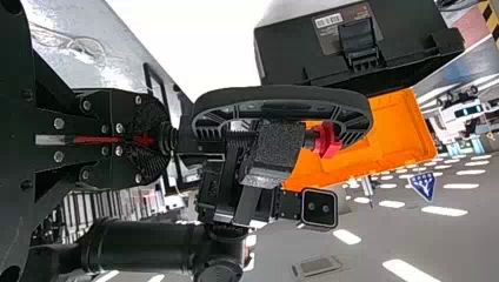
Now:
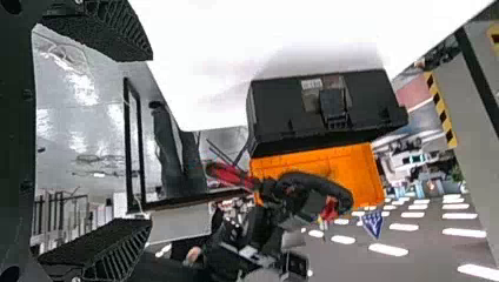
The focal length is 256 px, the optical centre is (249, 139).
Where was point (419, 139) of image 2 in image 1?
[474, 87]
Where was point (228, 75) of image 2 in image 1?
[224, 25]
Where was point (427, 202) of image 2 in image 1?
[488, 157]
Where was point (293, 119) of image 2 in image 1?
[308, 66]
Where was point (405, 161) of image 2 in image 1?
[458, 114]
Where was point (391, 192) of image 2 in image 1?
[443, 150]
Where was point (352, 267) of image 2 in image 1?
[403, 231]
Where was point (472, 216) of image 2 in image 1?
out of view
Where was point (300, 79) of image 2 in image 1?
[313, 16]
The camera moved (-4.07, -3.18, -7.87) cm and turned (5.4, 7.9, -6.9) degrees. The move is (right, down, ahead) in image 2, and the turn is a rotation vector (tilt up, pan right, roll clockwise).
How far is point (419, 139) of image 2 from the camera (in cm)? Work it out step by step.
Match in image 1: (474, 87)
Lens distortion: small
With the camera's turn undone = (474, 87) rotated by (-5.4, -7.9, 6.9) degrees = (419, 138)
Disparity in y = 138 - 139 = -1 px, too small to triangulate
Depth by eye ≈ 697.9 cm
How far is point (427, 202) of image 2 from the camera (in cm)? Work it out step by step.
Match in image 1: (488, 157)
Lens distortion: small
With the camera's turn undone = (488, 157) rotated by (-5.4, -7.9, 6.9) degrees = (427, 202)
Disparity in x = 427 - 427 = 0 px, too small to triangulate
Depth by eye ≈ 756.1 cm
